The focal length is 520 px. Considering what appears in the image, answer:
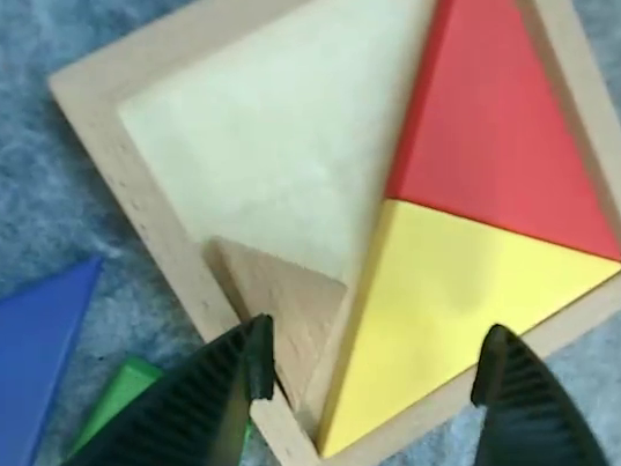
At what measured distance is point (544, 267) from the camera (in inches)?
5.45

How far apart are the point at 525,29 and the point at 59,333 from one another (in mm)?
135

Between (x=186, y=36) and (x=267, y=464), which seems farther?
(x=267, y=464)

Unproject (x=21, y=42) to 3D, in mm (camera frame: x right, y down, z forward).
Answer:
(-65, -43, 117)

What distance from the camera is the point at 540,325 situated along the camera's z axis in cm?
14.1

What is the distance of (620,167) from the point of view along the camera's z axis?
14.0cm

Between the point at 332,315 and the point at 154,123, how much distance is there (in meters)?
0.063

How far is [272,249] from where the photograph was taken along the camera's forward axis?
5.17 inches

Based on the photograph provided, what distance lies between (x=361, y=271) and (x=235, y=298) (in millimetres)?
33

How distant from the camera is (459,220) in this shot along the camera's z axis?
13.2cm

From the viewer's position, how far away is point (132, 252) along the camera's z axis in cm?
12.7

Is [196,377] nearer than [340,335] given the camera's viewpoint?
Yes

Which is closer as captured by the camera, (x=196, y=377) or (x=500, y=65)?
(x=196, y=377)

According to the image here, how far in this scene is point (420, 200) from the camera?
0.423ft

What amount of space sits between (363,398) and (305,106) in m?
0.075

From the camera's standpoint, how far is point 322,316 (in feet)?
0.426

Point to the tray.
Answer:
(139, 186)

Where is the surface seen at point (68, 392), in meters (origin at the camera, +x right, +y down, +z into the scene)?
(-0.059, 0.039, 0.128)
